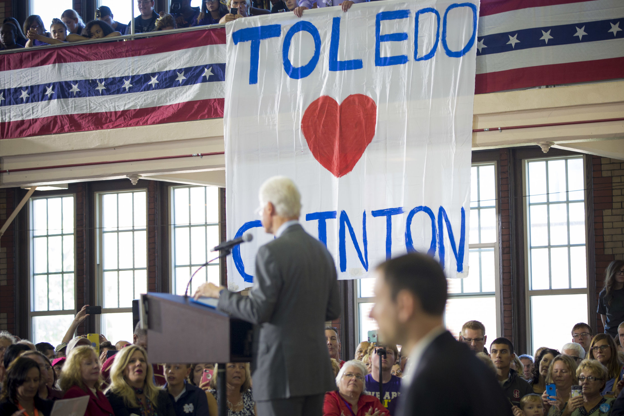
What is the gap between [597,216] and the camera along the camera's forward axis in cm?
1743

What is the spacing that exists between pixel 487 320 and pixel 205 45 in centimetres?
625

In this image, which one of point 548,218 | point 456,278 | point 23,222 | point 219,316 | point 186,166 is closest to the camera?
point 219,316

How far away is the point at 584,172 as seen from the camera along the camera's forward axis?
1780 cm

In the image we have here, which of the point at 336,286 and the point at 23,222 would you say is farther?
the point at 23,222

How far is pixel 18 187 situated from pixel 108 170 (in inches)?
258

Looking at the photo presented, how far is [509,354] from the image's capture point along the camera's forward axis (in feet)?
37.1

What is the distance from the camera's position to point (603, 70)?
39.1ft

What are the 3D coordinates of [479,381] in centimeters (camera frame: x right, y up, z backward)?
(37, -38, -325)

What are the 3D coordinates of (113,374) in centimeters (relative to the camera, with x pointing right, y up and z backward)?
(-126, -106, -935)

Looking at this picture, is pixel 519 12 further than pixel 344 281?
No

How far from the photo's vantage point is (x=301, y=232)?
231 inches

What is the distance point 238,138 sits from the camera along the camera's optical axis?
43.6 ft

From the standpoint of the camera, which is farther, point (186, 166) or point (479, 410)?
point (186, 166)

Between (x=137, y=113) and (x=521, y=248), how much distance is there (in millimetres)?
5780

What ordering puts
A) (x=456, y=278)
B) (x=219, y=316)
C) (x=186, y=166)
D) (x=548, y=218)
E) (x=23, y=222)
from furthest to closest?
(x=23, y=222) > (x=548, y=218) > (x=186, y=166) > (x=456, y=278) > (x=219, y=316)

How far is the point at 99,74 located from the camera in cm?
1481

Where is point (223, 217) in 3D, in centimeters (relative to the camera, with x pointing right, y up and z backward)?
(-125, -13, -2067)

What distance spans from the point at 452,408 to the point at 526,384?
26.7ft

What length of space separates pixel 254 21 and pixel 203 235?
7.74m

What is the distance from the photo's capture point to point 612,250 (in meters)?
17.1

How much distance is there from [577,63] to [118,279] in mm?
10936

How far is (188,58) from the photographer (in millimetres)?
14224
